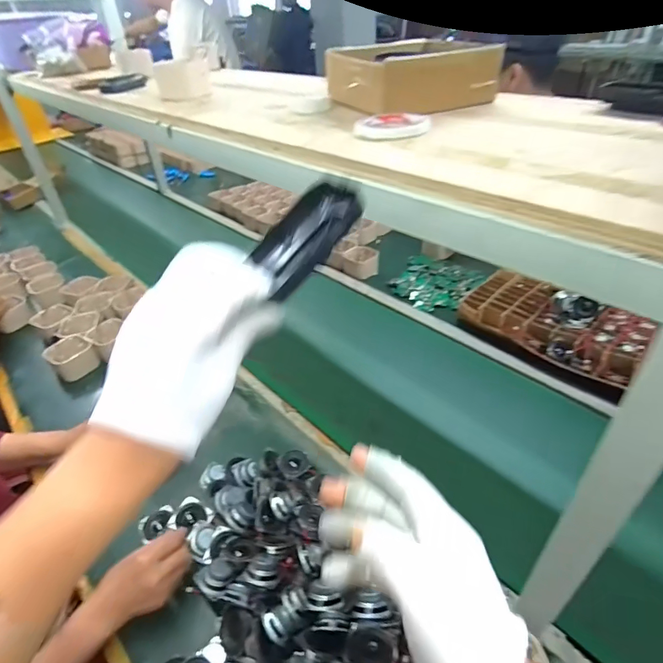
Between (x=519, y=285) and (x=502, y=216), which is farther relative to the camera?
(x=519, y=285)

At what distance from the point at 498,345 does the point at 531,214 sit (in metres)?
0.701

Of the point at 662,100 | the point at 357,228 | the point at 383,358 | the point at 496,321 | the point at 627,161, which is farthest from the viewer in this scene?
the point at 357,228

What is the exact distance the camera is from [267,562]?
22.46 inches

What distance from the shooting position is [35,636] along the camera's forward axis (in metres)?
0.236

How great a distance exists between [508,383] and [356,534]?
75.6cm

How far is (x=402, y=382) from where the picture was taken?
3.489ft

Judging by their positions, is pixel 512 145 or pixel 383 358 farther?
pixel 383 358

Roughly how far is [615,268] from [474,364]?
70.0cm

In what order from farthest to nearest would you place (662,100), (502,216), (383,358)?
(383,358) → (662,100) → (502,216)

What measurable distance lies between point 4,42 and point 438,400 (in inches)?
65.40

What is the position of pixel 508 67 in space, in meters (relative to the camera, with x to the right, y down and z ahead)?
(0.420, -0.628, 1.013)

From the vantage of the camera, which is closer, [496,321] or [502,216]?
[502,216]

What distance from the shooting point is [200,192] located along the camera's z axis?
202.7cm

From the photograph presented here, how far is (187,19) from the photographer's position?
2164 mm

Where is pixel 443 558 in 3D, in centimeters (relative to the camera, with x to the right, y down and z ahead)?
(6.7, 13.5, 25.4)

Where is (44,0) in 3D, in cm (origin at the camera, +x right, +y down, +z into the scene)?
(-94.4, -109.2, 140.7)

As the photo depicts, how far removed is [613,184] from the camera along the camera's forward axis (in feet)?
1.148

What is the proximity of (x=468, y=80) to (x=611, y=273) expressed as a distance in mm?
398

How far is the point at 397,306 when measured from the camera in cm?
111.0

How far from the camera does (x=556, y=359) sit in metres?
0.893

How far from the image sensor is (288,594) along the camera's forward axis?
548 mm

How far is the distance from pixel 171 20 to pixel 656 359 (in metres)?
2.708
